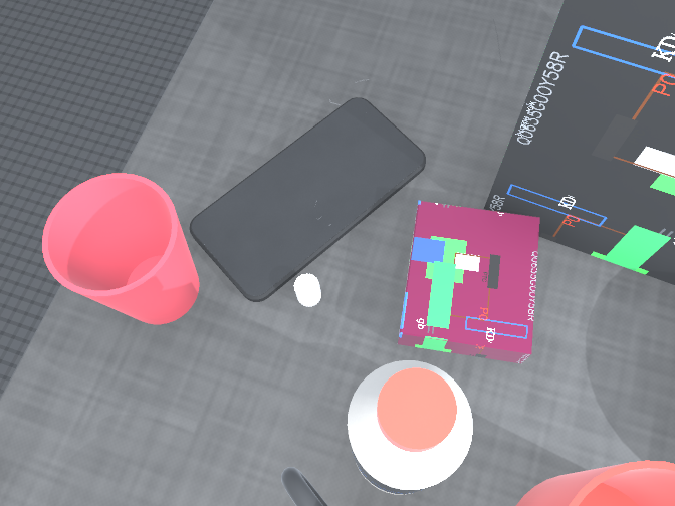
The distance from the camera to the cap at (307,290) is 38.5 cm.
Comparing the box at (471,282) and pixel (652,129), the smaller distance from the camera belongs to pixel (652,129).
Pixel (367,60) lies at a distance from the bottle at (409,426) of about 31.4 cm.
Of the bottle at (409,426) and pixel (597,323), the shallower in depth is the bottle at (409,426).
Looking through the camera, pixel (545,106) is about 29.8 cm away.
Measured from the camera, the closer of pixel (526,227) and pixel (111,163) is pixel (526,227).
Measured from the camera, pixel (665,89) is 25.9 cm away.
